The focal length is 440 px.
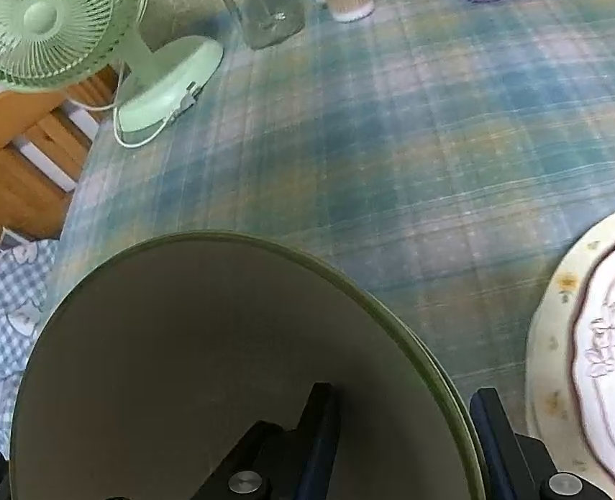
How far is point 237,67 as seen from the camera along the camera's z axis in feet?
1.652

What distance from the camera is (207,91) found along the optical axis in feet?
1.642

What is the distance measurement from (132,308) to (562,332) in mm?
191

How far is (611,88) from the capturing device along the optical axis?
11.79 inches

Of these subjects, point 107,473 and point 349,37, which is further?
point 349,37

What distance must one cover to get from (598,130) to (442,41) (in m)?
0.188

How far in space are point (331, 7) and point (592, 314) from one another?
1.450ft

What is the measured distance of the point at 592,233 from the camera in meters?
0.210

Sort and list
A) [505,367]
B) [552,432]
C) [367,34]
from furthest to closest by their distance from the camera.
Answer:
[367,34] → [505,367] → [552,432]

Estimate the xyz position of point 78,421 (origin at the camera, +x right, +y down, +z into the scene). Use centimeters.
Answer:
(-7.3, 4.9, 11.7)

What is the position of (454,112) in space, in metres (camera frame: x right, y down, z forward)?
(0.117, -0.117, 0.343)

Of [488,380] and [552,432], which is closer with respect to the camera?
[552,432]

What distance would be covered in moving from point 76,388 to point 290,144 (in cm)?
31.1

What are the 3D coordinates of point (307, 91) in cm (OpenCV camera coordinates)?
(-0.5, -15.9, 42.6)

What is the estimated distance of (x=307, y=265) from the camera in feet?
0.279

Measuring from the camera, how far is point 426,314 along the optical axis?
0.881ft

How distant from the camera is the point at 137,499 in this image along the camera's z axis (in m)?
0.123

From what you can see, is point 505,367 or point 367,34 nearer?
point 505,367

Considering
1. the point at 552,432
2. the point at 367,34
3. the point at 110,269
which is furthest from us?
the point at 367,34

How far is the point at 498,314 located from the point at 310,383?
0.572ft

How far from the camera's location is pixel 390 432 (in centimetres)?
9.6

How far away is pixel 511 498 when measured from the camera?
0.066m

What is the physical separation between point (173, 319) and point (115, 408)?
3.8cm
